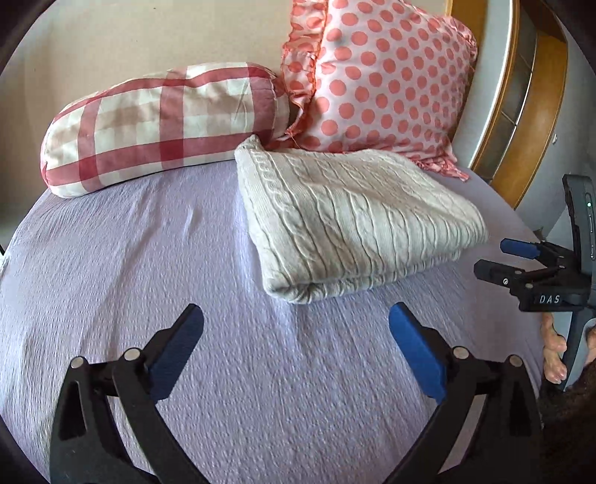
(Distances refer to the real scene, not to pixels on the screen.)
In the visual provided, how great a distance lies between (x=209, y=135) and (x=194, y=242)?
0.529 feet

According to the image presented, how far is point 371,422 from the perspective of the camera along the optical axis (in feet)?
0.356

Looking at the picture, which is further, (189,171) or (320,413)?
(189,171)

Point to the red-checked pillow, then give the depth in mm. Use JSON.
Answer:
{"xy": [164, 127], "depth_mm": 231}

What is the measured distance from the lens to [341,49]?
10.32 inches

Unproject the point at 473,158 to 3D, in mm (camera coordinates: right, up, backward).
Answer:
(664, 324, -630)

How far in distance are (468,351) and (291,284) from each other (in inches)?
4.31

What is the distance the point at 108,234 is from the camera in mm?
185

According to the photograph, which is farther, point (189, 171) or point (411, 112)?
point (411, 112)

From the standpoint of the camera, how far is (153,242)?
188mm

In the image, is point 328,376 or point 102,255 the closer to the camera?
point 328,376

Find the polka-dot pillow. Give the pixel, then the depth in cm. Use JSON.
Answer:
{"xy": [376, 82], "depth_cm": 29.9}

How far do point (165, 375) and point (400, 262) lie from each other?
0.590 ft

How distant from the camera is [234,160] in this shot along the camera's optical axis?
0.318 metres

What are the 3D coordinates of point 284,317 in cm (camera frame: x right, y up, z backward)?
(-0.9, -5.3, -16.0)

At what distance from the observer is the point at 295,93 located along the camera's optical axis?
295 mm

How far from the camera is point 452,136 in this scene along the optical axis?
528mm

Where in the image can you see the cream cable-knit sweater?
(354,220)

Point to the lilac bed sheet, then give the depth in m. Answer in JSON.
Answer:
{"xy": [130, 261], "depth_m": 0.168}

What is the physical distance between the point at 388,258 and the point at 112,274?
24.4 centimetres

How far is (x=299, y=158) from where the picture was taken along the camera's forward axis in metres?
0.211
